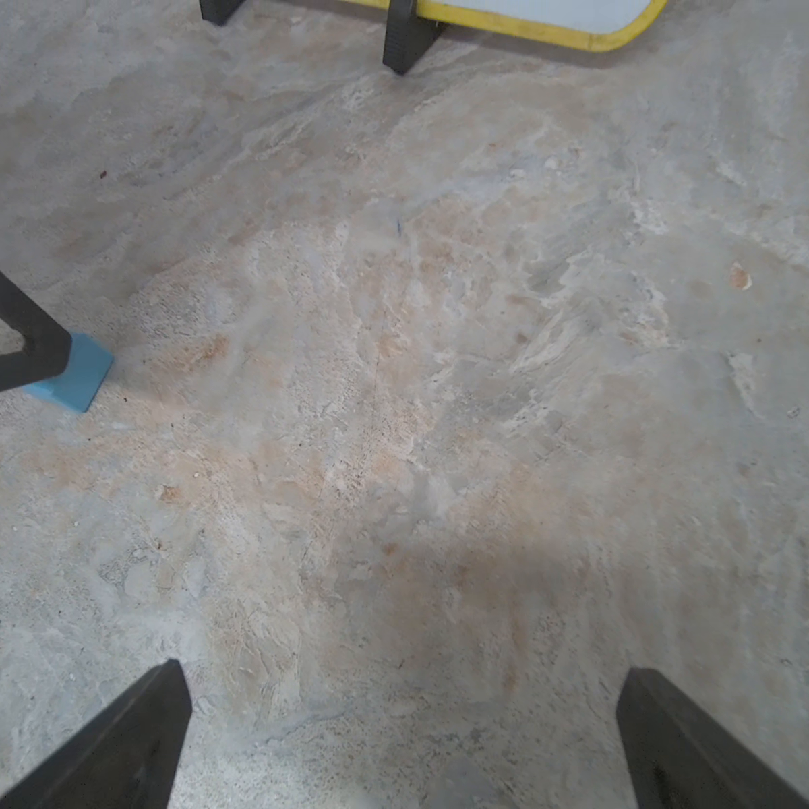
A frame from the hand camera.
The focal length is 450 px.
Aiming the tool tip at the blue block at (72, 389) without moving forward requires 5.7 in to the left and 0.6 in up.
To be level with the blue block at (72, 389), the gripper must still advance 4.8 in.
